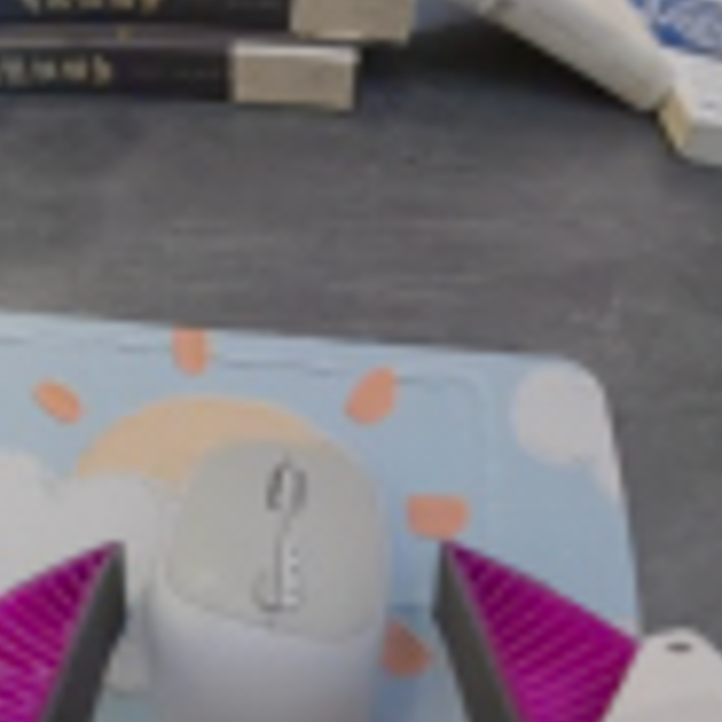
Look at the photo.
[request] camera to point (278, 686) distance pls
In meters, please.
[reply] Approx. 0.148 m.
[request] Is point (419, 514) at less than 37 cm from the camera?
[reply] Yes.
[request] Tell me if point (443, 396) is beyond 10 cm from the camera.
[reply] Yes.
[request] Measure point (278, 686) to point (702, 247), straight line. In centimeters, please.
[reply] Approx. 28.0 cm.
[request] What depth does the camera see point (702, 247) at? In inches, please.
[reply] Approx. 12.2 in.
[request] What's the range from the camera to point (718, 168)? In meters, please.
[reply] Approx. 0.350 m.
